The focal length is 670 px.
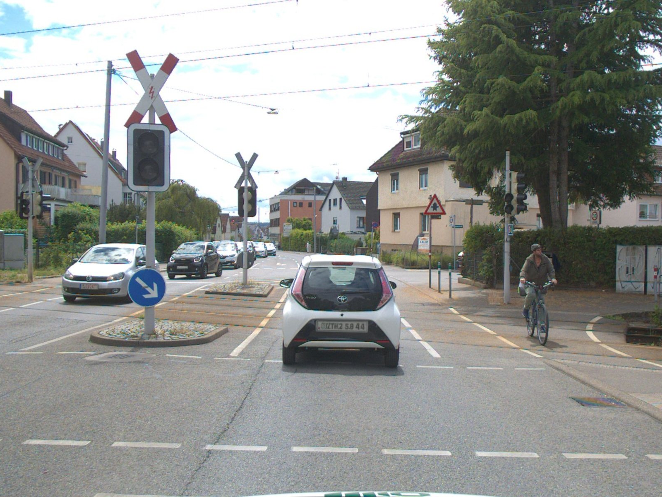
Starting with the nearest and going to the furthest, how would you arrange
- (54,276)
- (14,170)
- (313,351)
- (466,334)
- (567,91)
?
(313,351)
(466,334)
(567,91)
(54,276)
(14,170)

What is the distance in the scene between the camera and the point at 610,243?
67.0ft

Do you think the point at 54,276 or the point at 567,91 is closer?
the point at 567,91

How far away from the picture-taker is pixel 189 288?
74.5ft

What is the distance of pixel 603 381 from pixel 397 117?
1457 centimetres

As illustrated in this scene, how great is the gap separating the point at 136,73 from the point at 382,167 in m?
40.5

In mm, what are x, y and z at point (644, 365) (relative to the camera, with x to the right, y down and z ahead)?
(4595, 1636, 9711)

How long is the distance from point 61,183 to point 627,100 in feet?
169

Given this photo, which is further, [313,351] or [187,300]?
[187,300]

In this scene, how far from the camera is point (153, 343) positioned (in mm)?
10262

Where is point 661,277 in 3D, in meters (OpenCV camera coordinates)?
(8.89, 0.74, 17.82)

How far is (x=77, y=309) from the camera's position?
52.4 feet

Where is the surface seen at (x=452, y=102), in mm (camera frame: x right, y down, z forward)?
(3928, -4497, 21574)

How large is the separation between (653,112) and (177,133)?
47.1 feet

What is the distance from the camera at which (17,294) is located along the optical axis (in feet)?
65.4

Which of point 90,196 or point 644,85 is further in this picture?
point 90,196

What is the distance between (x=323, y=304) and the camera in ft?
27.7

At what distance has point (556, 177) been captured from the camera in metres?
21.4

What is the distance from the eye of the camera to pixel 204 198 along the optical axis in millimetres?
68265

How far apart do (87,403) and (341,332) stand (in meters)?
3.18

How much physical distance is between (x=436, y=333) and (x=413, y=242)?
114 ft

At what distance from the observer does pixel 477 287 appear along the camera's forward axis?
2282cm

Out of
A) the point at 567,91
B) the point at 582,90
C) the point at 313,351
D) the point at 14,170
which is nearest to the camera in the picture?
the point at 313,351
